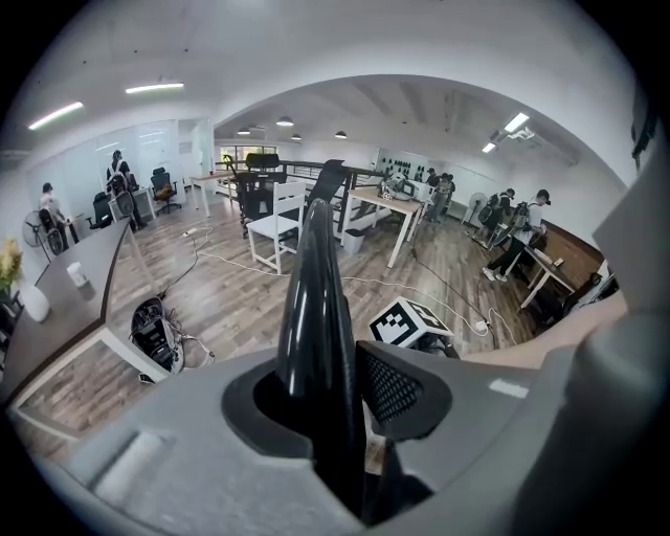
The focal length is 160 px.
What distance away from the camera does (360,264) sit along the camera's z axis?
74.13 inches

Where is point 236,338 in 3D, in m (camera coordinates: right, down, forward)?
(-0.680, 0.525, 0.950)

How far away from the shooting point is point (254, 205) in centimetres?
171.2

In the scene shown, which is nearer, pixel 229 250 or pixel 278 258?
pixel 278 258

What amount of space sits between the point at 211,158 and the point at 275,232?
4658 mm

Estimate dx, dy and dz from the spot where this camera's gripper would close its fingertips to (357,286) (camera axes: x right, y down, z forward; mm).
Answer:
(237, 169, 1446)

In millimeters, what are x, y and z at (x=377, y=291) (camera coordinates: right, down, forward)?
(440, 273, 1522)

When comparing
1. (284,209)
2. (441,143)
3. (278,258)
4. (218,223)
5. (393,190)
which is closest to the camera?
(284,209)

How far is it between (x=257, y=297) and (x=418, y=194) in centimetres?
226.7

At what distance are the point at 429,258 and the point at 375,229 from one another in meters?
1.109

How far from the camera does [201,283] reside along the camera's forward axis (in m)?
1.286

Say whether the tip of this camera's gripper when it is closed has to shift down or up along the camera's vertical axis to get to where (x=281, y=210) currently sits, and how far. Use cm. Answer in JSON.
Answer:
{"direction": "up", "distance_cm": 48.8}

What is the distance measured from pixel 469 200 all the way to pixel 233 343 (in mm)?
7345

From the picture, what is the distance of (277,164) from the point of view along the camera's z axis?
57.33 inches

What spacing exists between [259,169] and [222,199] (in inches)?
126.36

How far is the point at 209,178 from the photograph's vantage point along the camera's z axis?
2227 mm

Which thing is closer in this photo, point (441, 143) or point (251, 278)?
point (251, 278)

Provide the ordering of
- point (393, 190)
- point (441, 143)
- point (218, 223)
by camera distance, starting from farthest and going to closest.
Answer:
point (441, 143)
point (218, 223)
point (393, 190)

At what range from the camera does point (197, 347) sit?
0.825 meters

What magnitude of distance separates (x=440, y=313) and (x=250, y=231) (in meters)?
2.051

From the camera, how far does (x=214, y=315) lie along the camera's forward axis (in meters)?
1.054

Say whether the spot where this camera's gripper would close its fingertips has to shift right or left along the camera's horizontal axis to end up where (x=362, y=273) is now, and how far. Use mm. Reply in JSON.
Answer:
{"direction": "right", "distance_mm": 323}

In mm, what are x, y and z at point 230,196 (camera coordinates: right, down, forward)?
(-2660, -1771, 3521)

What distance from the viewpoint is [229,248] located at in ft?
5.932

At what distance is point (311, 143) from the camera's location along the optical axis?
5.216 meters

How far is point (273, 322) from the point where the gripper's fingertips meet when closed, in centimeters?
116.0

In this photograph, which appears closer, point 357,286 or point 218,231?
point 357,286
